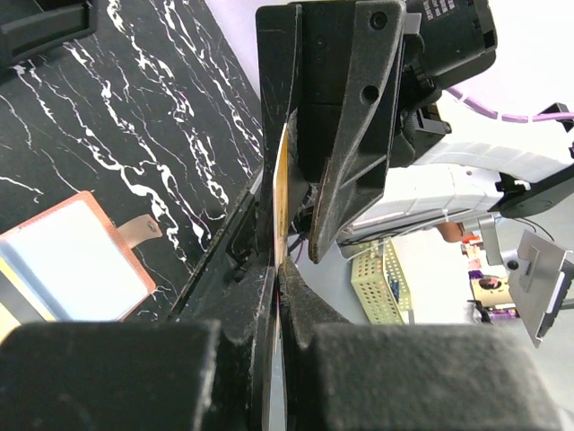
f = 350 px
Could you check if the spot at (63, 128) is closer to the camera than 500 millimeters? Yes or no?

yes

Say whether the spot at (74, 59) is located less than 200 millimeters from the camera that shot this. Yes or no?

no

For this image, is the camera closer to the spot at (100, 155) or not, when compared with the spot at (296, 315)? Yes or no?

no

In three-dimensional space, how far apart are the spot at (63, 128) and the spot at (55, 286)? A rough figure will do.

Looks like 138 millimeters.

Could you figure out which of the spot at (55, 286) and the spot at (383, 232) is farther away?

Looks like the spot at (383, 232).

